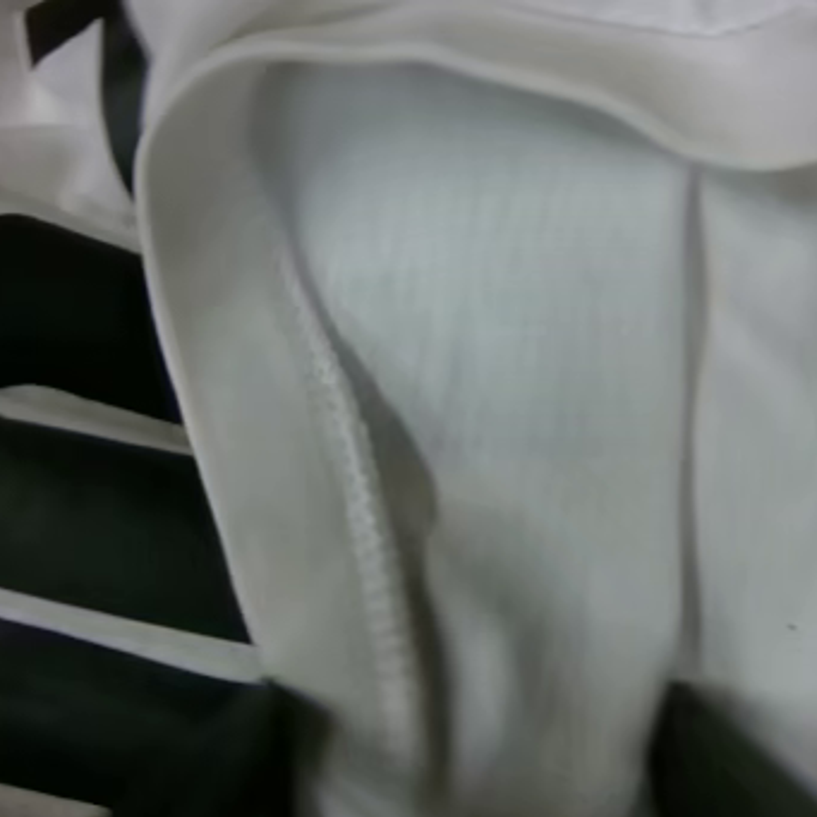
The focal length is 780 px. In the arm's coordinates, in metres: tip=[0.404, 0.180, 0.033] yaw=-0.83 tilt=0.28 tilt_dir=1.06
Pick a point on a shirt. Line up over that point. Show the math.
Shirt: pixel (736, 360)
Spot straight below the gripper: (486, 714)
Error right in the picture ≈ 0.027 m
Error up in the picture ≈ 0.043 m
Picture right, in the arm's axes = (cos(yaw), sin(yaw)) = (cos(-0.83), sin(-0.83)) = (0.675, -0.738)
Picture up, in the arm's axes = (-sin(yaw), cos(yaw)) = (0.738, 0.675)
Move = error right × picture right + error up × picture up = 0.027 × (0.675, -0.738) + 0.043 × (0.738, 0.675) = (0.050, 0.009) m
New position = tip + move = (0.404, 0.180) + (0.050, 0.009) = (0.454, 0.189) m
Distance to move = √(0.050² + 0.009²) = 0.051 m
Lined up to begin with (within 0.02 m)? 0.051 ≥ 0.02, so no
